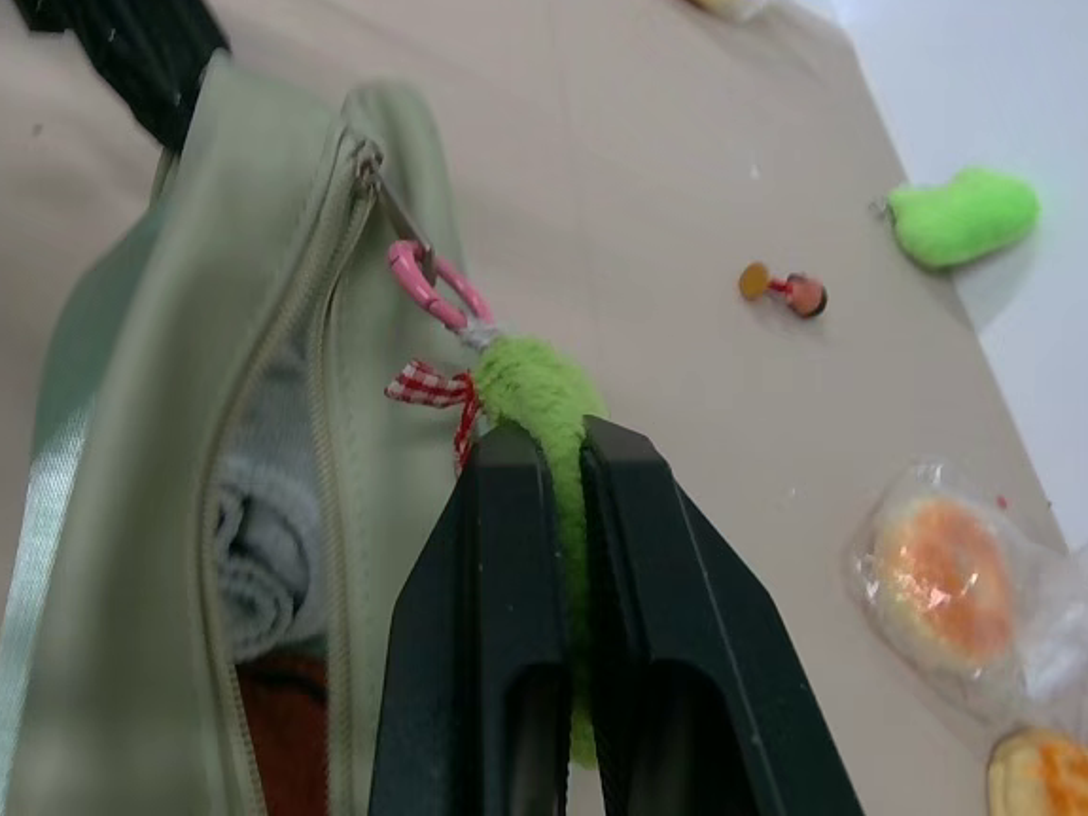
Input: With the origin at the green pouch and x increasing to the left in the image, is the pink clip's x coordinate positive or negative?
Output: negative
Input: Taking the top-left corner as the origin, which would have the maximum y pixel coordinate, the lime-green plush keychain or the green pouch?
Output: the green pouch
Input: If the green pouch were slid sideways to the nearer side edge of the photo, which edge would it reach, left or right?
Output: left
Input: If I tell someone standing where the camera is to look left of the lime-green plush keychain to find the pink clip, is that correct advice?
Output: yes
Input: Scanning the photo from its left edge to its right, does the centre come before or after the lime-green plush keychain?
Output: before
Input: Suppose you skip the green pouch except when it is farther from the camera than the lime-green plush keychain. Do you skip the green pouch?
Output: yes
